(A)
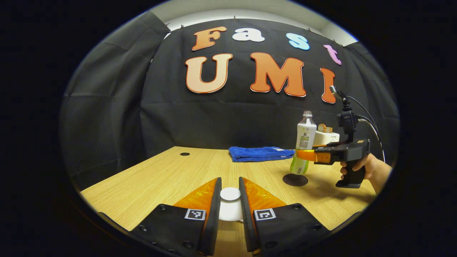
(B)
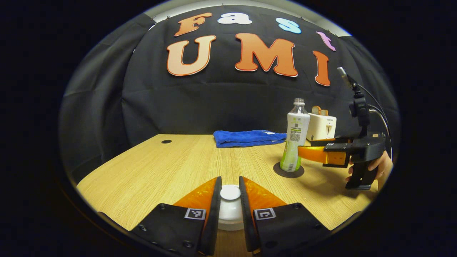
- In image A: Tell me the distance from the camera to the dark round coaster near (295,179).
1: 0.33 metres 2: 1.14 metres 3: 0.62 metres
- 1: 0.33 metres
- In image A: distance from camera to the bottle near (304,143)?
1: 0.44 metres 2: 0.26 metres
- 2: 0.26 metres
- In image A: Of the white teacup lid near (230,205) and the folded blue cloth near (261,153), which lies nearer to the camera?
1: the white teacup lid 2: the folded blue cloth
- 1: the white teacup lid
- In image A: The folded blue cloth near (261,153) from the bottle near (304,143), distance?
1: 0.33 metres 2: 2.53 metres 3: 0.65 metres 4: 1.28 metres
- 1: 0.33 metres
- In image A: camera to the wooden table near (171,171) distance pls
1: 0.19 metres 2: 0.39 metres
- 2: 0.39 metres
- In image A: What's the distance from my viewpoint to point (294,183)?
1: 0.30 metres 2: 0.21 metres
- 1: 0.30 metres
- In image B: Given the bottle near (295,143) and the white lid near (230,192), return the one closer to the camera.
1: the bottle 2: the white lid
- 2: the white lid
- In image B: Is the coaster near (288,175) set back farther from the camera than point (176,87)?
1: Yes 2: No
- 2: No
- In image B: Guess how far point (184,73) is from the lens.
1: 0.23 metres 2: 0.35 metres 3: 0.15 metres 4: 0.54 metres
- 4: 0.54 metres
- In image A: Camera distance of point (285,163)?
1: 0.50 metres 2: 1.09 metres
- 1: 0.50 metres
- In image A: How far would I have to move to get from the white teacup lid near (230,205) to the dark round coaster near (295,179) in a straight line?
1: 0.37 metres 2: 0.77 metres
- 1: 0.37 metres
